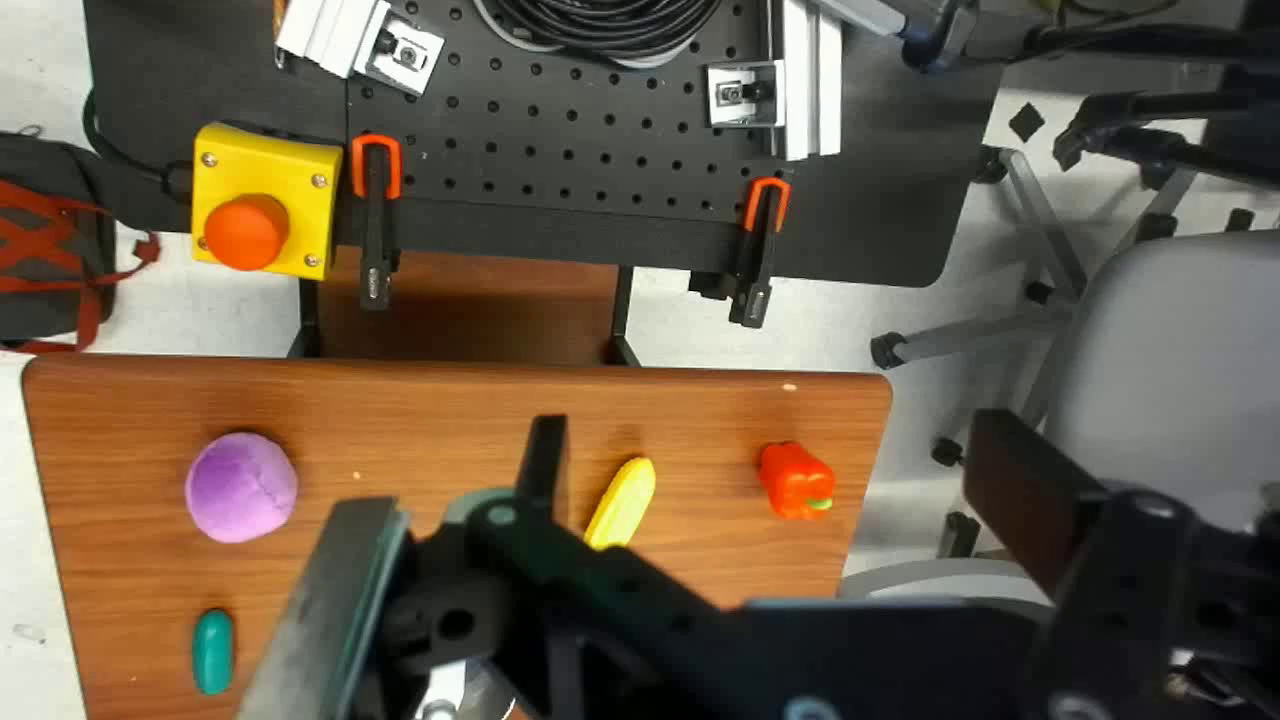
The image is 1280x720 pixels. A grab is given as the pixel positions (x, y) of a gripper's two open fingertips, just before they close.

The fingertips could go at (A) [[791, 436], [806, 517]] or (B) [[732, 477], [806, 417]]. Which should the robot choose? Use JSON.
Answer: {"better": "A", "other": "misses"}

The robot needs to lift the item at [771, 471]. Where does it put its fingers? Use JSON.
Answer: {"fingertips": [[757, 507], [831, 451]]}

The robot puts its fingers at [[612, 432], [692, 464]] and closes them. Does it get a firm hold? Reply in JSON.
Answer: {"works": false, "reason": "slips"}

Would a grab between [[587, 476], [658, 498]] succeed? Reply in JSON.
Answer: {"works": true}

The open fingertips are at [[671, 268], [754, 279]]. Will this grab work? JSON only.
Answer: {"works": false, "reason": "finger_hits_object"}

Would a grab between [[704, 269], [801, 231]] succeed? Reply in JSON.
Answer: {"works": true}

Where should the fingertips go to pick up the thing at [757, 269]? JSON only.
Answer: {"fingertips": [[728, 245], [779, 253]]}

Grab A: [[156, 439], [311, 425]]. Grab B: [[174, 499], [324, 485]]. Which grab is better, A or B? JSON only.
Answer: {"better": "B", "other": "slips"}

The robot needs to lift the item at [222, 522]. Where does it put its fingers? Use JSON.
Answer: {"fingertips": [[177, 455], [313, 501]]}

